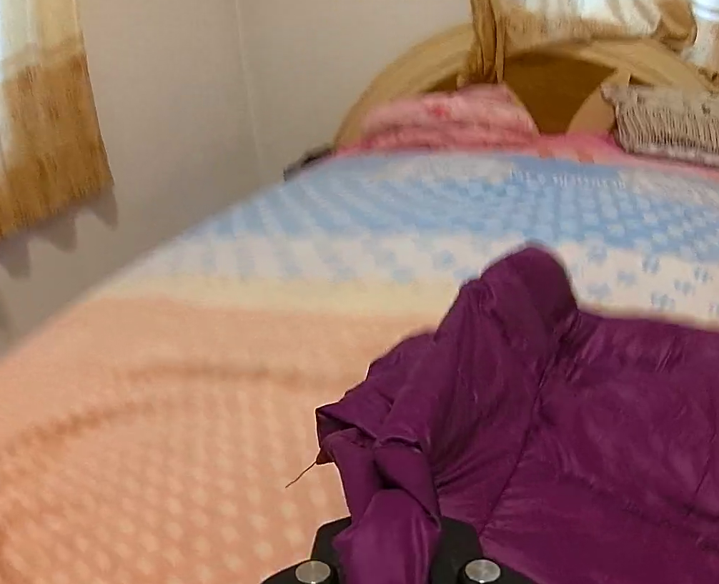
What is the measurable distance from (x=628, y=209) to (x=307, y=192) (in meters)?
0.61

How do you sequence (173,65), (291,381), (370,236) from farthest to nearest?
(173,65)
(370,236)
(291,381)

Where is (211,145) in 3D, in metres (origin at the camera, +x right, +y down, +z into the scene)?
(-0.629, -0.646, 1.747)

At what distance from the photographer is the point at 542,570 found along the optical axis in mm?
128

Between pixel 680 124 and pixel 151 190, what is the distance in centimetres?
184.2

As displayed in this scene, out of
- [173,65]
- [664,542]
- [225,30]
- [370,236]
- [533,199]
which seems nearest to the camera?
[664,542]

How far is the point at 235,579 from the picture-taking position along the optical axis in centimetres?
17.1

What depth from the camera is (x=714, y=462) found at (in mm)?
148

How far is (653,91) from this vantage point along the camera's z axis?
116.5 cm

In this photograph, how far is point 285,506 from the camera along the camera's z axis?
0.21 metres

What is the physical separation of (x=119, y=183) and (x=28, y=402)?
1221 mm

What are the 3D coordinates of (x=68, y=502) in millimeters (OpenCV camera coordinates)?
(-205, 133, 228)

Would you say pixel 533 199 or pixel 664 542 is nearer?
pixel 664 542

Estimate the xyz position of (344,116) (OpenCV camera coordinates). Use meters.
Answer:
(-0.073, -0.761, 1.796)

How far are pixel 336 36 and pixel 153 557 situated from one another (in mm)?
1908

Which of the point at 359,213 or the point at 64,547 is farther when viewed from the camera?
the point at 359,213

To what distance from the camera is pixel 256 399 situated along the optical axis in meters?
0.30

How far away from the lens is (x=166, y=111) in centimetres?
148.8

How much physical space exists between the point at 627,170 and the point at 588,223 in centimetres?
51.0

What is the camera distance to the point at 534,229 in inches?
21.24

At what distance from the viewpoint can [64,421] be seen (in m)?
0.30

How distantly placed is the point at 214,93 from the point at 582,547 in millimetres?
1982

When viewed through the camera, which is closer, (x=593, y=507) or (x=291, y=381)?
(x=593, y=507)
